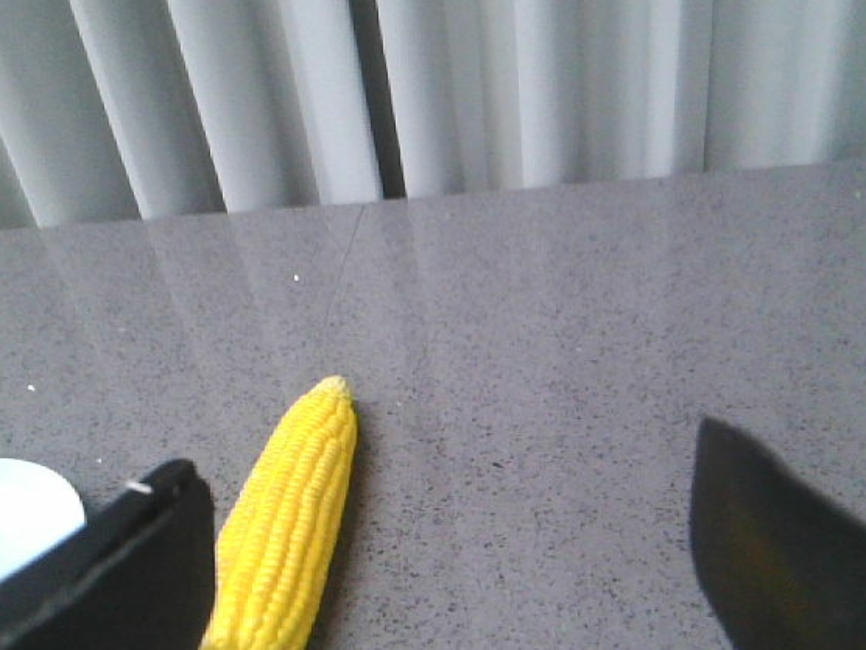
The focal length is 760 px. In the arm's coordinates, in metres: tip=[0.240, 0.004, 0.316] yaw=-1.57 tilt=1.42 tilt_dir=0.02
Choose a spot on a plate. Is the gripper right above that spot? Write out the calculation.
Plate: at (13, 507)
Where the gripper would land: below the image
Error right in the image ≈ -0.262 m
Error up in the image ≈ 0.216 m
Image right, in the arm's axes = (cos(yaw), sin(yaw)) = (cos(-1.57), sin(-1.57)) = (0.001, -1.000)
Image up, in the arm's axes = (-sin(yaw), cos(yaw)) = (1.000, 0.001)
Move = error right × image right + error up × image up = -0.262 × (0.001, -1.000) + 0.216 × (1.000, 0.001) = (0.216, 0.262) m
Goal = tip + move = (0.240, 0.004) + (0.216, 0.262) = (0.456, 0.266) m
Length of the move = √(0.216² + 0.262²) = 0.340 m
Lined up (within 0.02 m)? 0.340 ≥ 0.02, so no
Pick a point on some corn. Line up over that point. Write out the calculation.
Corn: at (276, 543)
Where the gripper would land: below the image
Error right in the image ≈ -0.098 m
Error up in the image ≈ 0.147 m
Image right, in the arm's axes = (cos(yaw), sin(yaw)) = (cos(-1.57), sin(-1.57)) = (0.001, -1.000)
Image up, in the arm's axes = (-sin(yaw), cos(yaw)) = (1.000, 0.001)
Move = error right × image right + error up × image up = -0.098 × (0.001, -1.000) + 0.147 × (1.000, 0.001) = (0.147, 0.098) m
Goal = tip + move = (0.240, 0.004) + (0.147, 0.098) = (0.387, 0.102) m
Length of the move = √(0.147² + 0.098²) = 0.177 m
Lined up to begin with (within 0.02 m)? 0.177 ≥ 0.02, so no
